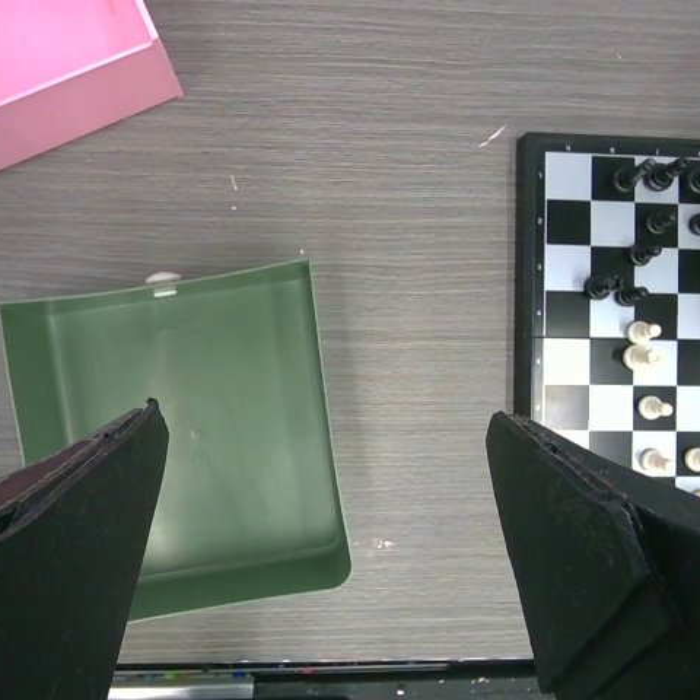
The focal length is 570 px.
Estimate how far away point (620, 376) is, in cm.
39.4
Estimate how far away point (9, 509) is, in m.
0.080
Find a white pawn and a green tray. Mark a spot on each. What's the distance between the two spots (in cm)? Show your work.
White pawn: pixel (651, 407), depth ≈ 39.1 cm
Green tray: pixel (222, 349), depth ≈ 39.5 cm
Gap in the image plane ≈ 29.8 cm
Depth gap = 39.5 - 39.1 = 0.4 cm
Distance = sqrt(gap in the image plane^2 + depth gap^2) = sqrt(29.8^2 + 0.4^2) = 29.8 cm
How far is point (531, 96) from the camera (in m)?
0.409
